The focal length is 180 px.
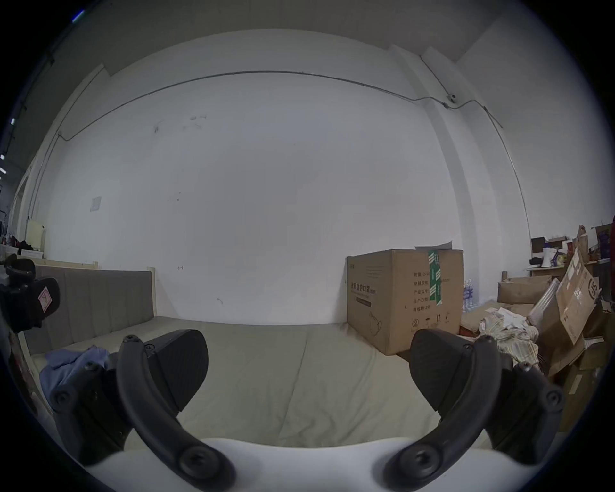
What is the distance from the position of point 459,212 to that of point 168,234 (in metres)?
2.924

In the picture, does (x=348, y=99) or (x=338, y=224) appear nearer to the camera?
(x=338, y=224)

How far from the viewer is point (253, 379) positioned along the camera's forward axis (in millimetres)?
517

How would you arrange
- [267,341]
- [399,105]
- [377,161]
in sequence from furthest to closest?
1. [399,105]
2. [377,161]
3. [267,341]

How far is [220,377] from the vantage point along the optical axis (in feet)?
1.619

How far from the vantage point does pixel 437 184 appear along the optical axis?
5.244 ft

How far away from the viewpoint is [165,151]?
1227mm

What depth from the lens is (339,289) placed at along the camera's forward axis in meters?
1.312

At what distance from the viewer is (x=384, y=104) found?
5.414 ft

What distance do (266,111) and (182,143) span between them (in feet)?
2.804

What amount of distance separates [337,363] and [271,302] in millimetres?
693

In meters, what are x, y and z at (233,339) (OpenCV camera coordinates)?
(-0.417, 0.519, 0.880)

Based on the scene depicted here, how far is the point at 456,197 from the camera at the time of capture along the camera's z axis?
1.632 m

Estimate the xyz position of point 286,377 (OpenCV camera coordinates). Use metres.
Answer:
(-0.076, 0.480, 0.553)

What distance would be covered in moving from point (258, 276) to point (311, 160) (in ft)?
3.327

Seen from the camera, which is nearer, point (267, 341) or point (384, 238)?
point (267, 341)

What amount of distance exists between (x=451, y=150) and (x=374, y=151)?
1194 mm

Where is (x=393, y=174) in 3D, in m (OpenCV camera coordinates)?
(0.814, -0.679, 1.508)

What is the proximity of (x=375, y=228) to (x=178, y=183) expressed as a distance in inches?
66.57

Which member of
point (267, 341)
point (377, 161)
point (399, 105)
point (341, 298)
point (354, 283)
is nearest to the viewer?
point (267, 341)

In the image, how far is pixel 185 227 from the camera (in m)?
1.199

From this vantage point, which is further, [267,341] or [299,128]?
[299,128]

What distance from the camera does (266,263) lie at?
1.260m
